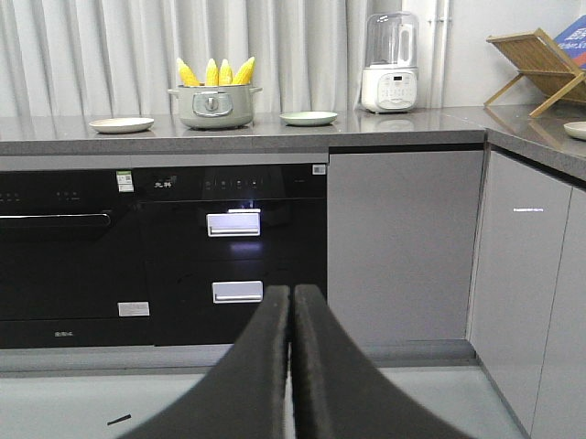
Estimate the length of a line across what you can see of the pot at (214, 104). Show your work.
Real size ≈ 12.6 cm
Edge pixels: (214, 86), (215, 128)
Apparent size = √((215 − 214)² + (128 − 86)²) = 42 px
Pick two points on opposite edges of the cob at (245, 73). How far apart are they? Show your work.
Real size ≈ 9.6 cm
Edge pixels: (238, 85), (254, 60)
Apparent size = √((254 − 238)² + (85 − 60)²) = 30 px
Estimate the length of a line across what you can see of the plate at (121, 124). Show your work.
Real size ≈ 17.5 cm
Edge pixels: (92, 126), (151, 124)
Apparent size = √((151 − 92)² + (126 − 124)²) = 59 px
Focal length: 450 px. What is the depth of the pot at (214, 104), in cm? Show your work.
Distance = focal length × real size ÷ apparent size = 450 × 12.6 ÷ 42 = 135.0 cm
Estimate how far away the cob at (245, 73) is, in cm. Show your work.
Distance = focal length × real size ÷ apparent size = 450 × 9.6 ÷ 30 = 144.0 cm
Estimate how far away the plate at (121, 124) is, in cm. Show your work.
Distance = focal length × real size ÷ apparent size = 450 × 17.5 ÷ 59 = 133.5 cm
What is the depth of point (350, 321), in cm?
153.5
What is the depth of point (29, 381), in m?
1.562
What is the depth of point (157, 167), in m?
1.361
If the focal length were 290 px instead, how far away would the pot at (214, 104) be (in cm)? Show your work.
Distance = focal length × real size ÷ apparent size = 290 × 12.6 ÷ 42 = 87.0 cm
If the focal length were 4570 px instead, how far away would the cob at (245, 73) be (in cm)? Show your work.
Distance = focal length × real size ÷ apparent size = 4570 × 9.6 ÷ 30 = 1462.4 cm
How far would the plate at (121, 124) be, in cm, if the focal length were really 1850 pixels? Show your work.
Distance = focal length × real size ÷ apparent size = 1850 × 17.5 ÷ 59 = 548.7 cm
